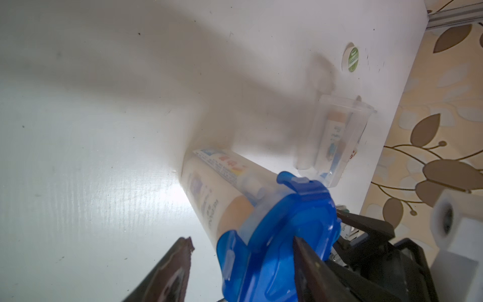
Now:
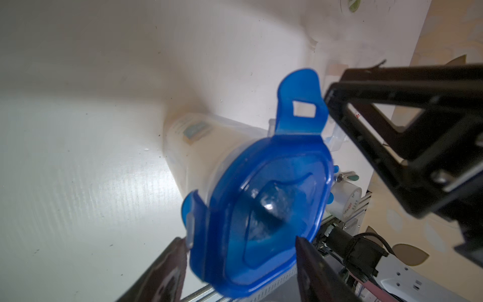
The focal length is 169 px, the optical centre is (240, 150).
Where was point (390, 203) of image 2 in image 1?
hidden
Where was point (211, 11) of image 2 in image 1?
[243, 65]
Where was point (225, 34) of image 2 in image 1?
[251, 82]
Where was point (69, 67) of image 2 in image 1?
[130, 100]
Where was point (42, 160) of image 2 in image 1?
[90, 174]
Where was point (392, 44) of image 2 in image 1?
[381, 97]
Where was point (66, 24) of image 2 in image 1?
[136, 68]
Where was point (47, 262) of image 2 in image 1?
[68, 270]
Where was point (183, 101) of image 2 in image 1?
[211, 132]
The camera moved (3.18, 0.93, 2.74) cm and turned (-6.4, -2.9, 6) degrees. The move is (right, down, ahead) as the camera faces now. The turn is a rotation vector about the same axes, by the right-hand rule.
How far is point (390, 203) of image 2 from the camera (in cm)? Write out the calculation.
In image 1: hidden, so can't triangulate
Estimated depth ~ 62.9 cm
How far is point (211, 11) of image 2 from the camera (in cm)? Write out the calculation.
In image 1: (243, 65)
Lens distortion: small, but non-square pixels can throw off triangulation
Estimated depth ~ 17.1 cm
